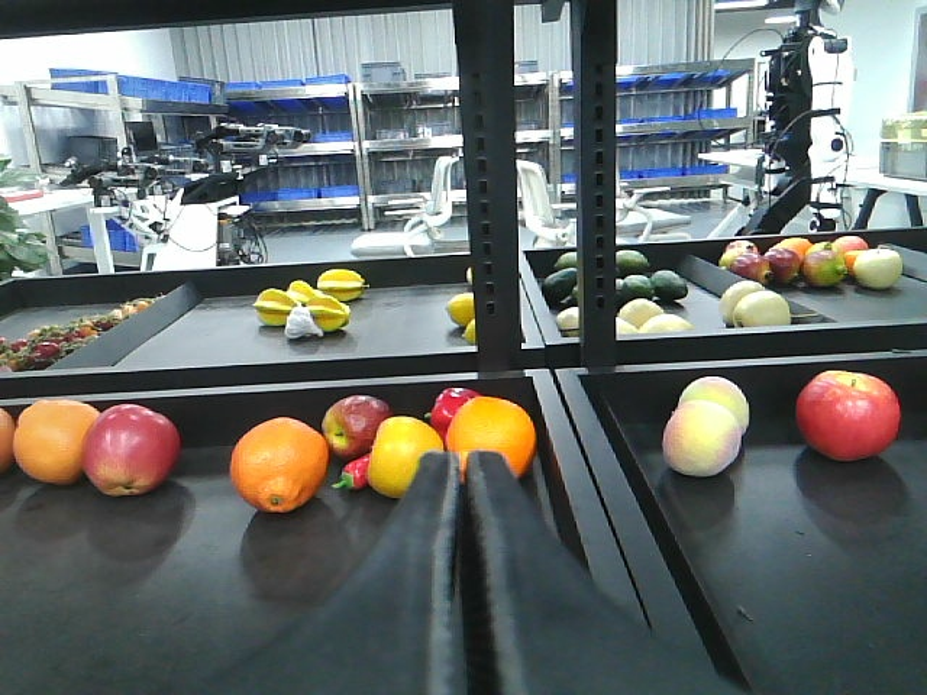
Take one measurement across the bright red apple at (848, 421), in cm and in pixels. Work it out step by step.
Real span ≈ 8.9 cm
Edges: (848, 372), (848, 459)
Span in the image = 459 − 372 = 87 px
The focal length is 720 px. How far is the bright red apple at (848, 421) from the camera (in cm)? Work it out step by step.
Distance = focal length × real span ÷ span in the image = 720 × 8.9 ÷ 87 = 73.7 cm
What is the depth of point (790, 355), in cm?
95.6
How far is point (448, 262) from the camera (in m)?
1.618
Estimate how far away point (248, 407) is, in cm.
87.1
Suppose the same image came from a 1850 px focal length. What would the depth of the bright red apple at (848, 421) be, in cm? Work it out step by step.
Distance = focal length × real span ÷ span in the image = 1850 × 8.9 ÷ 87 = 189.3 cm
